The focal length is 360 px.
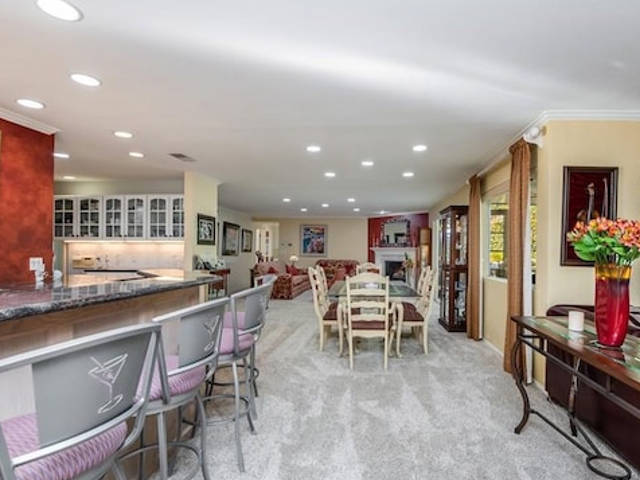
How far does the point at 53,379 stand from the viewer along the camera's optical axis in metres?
0.90

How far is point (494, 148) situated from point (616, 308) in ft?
9.13

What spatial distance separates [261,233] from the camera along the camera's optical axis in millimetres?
13422

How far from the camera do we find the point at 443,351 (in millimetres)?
4331

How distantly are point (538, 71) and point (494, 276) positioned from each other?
3205mm

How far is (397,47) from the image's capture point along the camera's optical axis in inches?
83.6

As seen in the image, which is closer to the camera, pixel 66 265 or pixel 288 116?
pixel 288 116

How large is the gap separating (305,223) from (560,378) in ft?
35.6

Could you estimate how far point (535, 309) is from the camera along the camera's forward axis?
323 centimetres

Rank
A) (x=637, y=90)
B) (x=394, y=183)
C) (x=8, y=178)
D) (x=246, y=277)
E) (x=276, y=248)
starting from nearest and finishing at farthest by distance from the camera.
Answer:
1. (x=637, y=90)
2. (x=8, y=178)
3. (x=394, y=183)
4. (x=246, y=277)
5. (x=276, y=248)

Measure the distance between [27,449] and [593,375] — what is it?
2.91 meters

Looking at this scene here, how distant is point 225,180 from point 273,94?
3.74 m

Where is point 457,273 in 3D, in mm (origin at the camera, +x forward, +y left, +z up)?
(5465, -2184, -535)

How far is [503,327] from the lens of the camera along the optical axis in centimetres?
411

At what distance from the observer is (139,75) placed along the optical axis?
2670mm

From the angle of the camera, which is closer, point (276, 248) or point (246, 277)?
point (246, 277)

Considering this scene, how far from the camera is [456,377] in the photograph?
11.2 ft

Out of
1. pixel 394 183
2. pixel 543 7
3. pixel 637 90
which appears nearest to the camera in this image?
pixel 543 7

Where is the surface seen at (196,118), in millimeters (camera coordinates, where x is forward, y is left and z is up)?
(3482, 1102, 1098)

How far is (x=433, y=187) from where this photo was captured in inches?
260

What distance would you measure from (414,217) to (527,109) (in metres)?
8.79

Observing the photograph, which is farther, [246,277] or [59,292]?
[246,277]

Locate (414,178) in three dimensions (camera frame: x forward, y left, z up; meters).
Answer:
(5.79, -1.57, 1.00)
